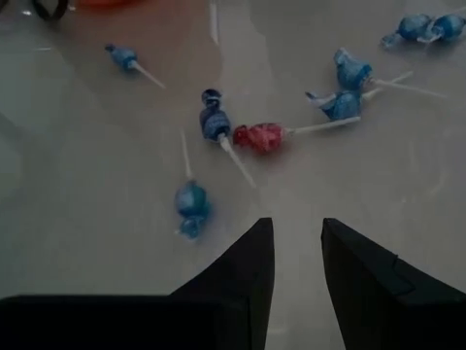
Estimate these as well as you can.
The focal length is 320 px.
Listing them right to left as the camera sees them, which should I name first, the small blue-wrapped candy at x=352, y=68 or the white stick at x=223, y=140?
the small blue-wrapped candy
Copying the photo's arrangement of the small blue-wrapped candy at x=352, y=68 and the blue lollipop at x=193, y=205 onto a shelf, which side would the blue lollipop at x=193, y=205 occupy, right or left?
left
If you scatter-plot the objects' pixel coordinates on matplotlib's default y-up axes without inverting them, which of the blue lollipop at x=193, y=205 or the white stick at x=223, y=140 is plotted lower?
the white stick
